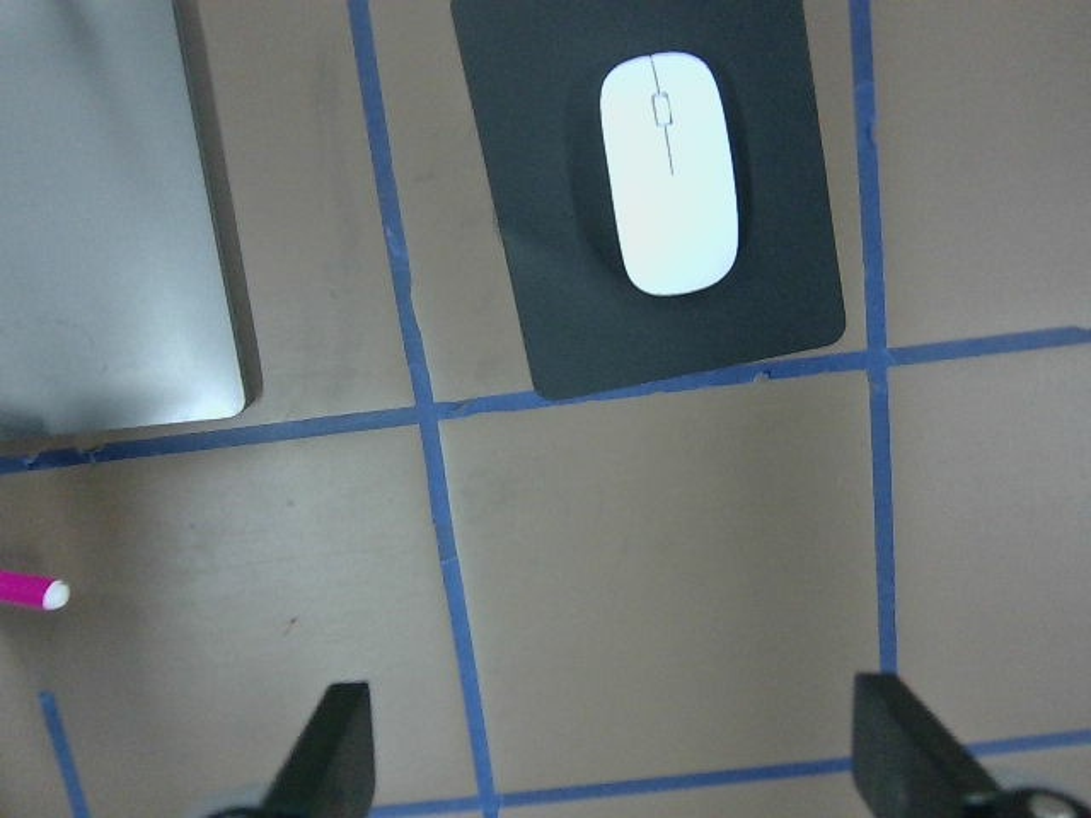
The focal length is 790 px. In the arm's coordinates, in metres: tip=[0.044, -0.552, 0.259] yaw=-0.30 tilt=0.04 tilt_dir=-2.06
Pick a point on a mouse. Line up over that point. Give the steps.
Mouse: at (660, 106)
Going straight down, the gripper lands at: (578, 451)
Offset right in the picture ≈ 0.040 m
Offset up in the picture ≈ 0.167 m
Picture right, in the arm's axes = (cos(yaw), sin(yaw)) = (cos(-0.30), sin(-0.30)) = (0.955, -0.296)
Picture up, in the arm's axes = (-sin(yaw), cos(yaw)) = (0.296, 0.955)
Move = offset right × picture right + offset up × picture up = 0.040 × (0.955, -0.296) + 0.167 × (0.296, 0.955) = (0.088, 0.148) m
Target = tip + move = (0.044, -0.552) + (0.088, 0.148) = (0.132, -0.404) m
Length of the move = √(0.088² + 0.148²) = 0.172 m
Lined up to begin with (within 0.02 m)? 0.172 ≥ 0.02, so no
